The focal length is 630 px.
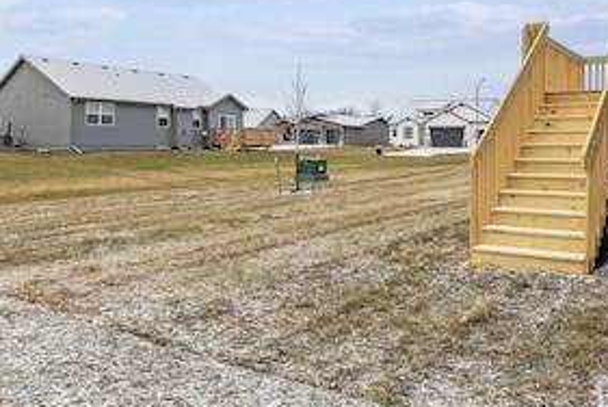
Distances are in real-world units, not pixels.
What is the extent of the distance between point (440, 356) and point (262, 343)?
135 cm

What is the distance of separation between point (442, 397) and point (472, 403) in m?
0.19

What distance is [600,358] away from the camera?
4506 millimetres

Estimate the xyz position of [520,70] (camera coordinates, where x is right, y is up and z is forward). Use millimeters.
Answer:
(2856, 1768, 8172)

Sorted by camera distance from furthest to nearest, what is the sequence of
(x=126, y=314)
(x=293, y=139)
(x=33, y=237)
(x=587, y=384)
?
(x=293, y=139) > (x=33, y=237) > (x=126, y=314) > (x=587, y=384)

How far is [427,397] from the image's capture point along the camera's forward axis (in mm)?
3936

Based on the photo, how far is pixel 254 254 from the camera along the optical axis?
27.8 ft

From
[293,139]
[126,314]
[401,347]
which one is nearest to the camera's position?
[401,347]

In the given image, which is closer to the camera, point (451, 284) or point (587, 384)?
point (587, 384)

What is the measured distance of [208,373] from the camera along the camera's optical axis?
173 inches

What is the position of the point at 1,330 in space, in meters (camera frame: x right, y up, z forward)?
(-2.53, -1.04, 5.40)

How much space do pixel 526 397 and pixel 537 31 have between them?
6735mm

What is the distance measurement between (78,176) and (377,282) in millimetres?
17598

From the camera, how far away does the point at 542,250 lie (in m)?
7.25

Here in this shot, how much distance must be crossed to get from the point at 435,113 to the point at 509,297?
55443 millimetres

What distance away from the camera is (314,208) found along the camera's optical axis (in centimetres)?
1341

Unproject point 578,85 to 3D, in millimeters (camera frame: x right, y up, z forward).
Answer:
(4869, 2106, 10988)

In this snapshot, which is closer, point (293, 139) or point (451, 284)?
point (451, 284)

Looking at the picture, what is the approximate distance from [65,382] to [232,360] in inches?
44.0

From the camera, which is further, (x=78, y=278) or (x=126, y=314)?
(x=78, y=278)

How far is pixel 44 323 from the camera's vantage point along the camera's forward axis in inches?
220

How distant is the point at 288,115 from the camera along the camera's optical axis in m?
62.0

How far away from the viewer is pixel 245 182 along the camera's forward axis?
20.7m
